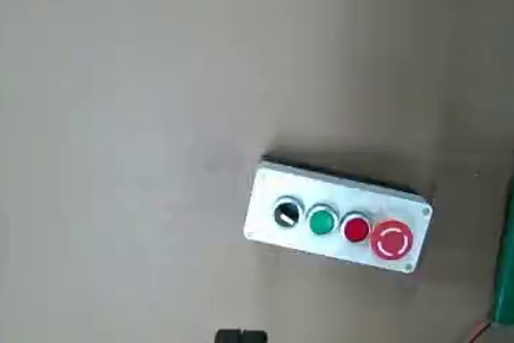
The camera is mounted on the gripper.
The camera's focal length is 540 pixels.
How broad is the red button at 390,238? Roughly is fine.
4 cm

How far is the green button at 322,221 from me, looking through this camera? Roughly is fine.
50 cm

